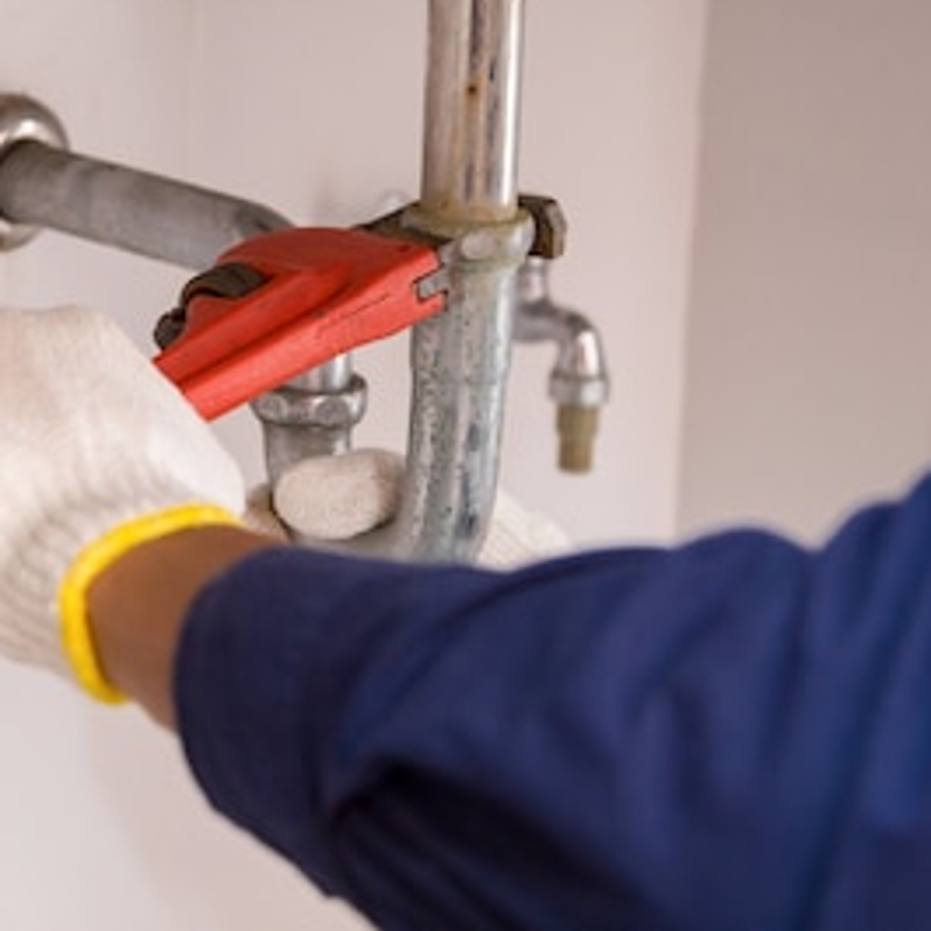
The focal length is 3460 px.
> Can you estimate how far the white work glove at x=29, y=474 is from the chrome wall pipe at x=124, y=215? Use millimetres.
It's about 354 millimetres.
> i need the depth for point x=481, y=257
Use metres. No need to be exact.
About 1.29 metres.
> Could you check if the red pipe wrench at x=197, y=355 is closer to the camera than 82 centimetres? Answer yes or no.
no
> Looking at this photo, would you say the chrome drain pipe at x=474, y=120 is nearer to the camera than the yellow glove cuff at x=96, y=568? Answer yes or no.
no
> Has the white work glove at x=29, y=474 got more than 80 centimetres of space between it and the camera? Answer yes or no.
yes
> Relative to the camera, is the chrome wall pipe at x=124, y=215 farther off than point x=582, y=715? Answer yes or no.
yes
